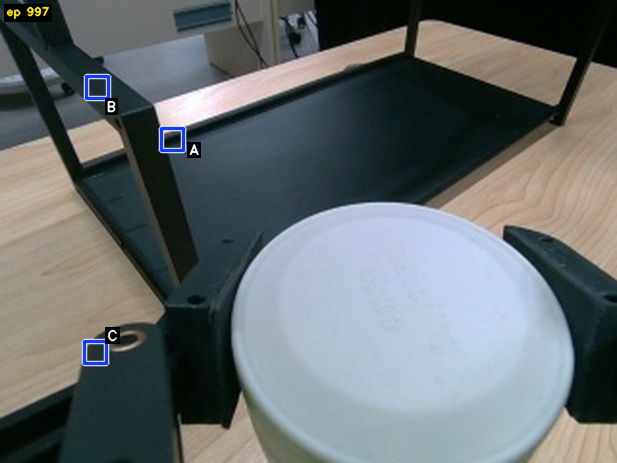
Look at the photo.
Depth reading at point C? Its depth is about 64mm.
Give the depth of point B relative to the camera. Approximately 146mm.
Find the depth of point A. Around 371mm.
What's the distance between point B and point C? 113mm
